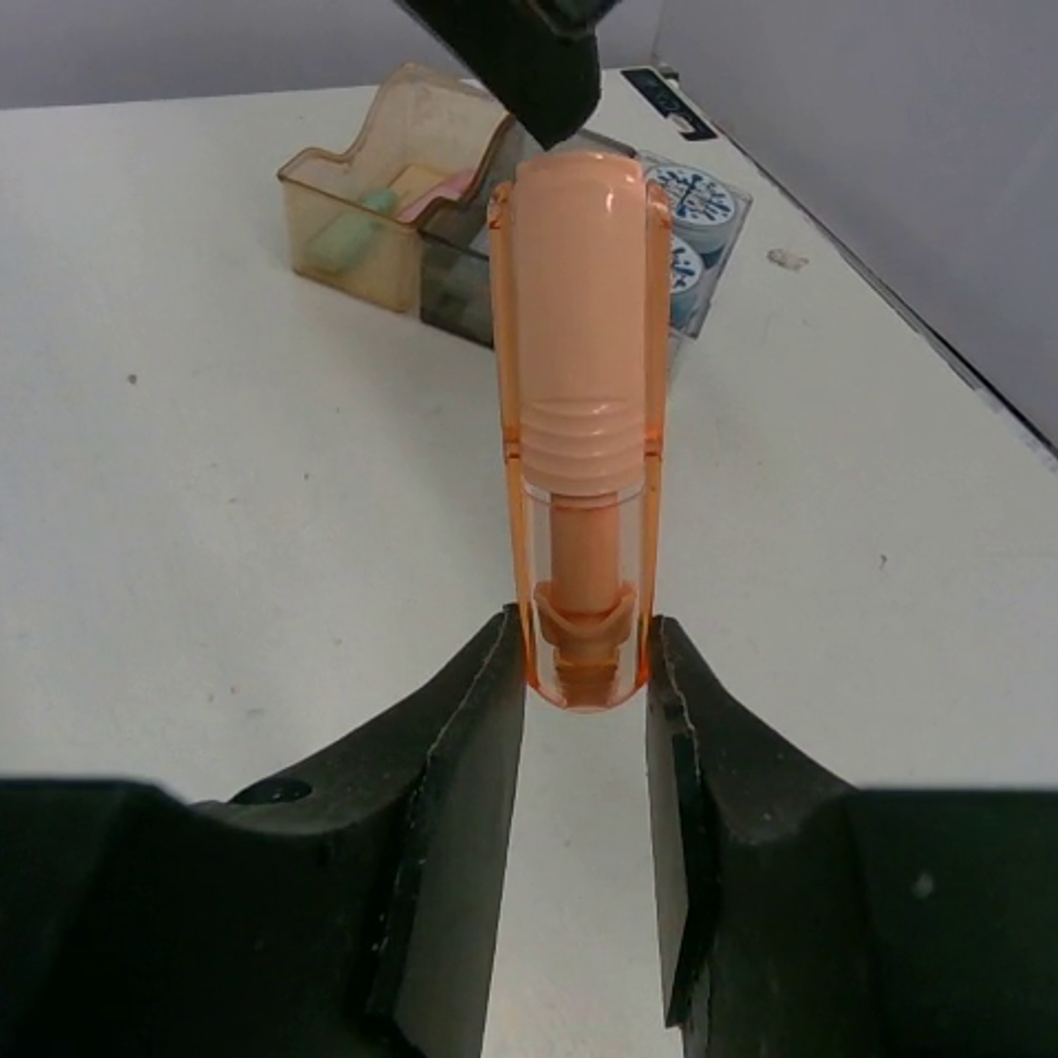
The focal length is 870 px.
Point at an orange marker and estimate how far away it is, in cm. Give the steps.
Pixel: (576, 397)
Edge pixels: (579, 150), (579, 710)
Span in pixels = 710 − 150 = 560 px
Actual span ≈ 8.7 cm
Distance from the camera = focal length × actual span / span in pixels = 870 × 8.7 / 560 = 13.5 cm
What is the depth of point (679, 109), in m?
0.738
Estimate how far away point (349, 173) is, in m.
0.516
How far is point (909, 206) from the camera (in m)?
0.645
